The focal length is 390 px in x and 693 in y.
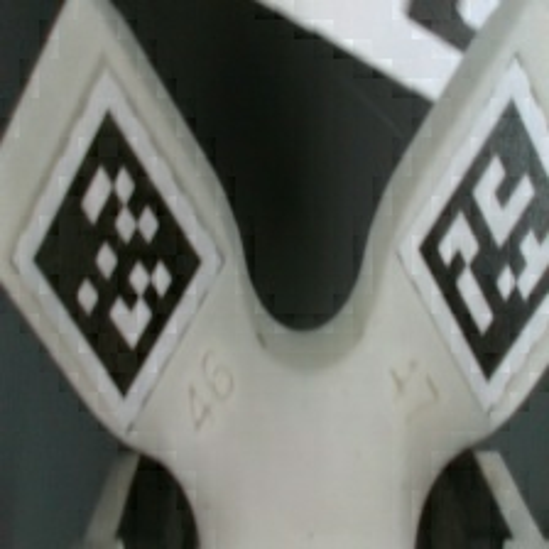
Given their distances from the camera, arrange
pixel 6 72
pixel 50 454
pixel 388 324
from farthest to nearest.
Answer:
pixel 50 454 > pixel 6 72 > pixel 388 324

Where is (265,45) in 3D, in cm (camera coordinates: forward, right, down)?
(12.7, -0.4, -4.1)

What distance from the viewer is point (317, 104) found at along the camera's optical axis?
13.1 centimetres

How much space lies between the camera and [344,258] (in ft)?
0.461

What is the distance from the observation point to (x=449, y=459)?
71mm

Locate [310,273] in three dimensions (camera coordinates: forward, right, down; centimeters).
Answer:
(14.0, 1.2, 0.1)

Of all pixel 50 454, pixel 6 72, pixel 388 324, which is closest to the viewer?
pixel 388 324

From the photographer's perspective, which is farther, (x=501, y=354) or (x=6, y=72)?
(x=6, y=72)

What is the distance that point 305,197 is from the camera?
136mm

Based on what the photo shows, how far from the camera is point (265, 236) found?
0.137 metres

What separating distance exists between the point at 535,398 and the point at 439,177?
0.128 metres

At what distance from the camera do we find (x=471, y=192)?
2.47 inches

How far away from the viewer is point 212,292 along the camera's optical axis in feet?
0.216

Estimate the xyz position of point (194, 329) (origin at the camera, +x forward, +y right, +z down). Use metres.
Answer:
(0.067, -0.014, 0.006)

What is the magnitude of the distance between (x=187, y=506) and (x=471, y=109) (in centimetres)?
6.2

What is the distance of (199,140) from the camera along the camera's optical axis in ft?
0.426

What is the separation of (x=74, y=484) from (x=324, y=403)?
0.117m

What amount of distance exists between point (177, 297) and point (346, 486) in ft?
0.121

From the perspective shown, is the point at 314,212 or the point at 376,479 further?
the point at 314,212

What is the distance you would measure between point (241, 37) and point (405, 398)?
87mm

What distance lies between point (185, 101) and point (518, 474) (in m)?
0.157

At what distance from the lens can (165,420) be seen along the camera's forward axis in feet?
0.229

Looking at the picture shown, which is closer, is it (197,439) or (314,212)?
(197,439)
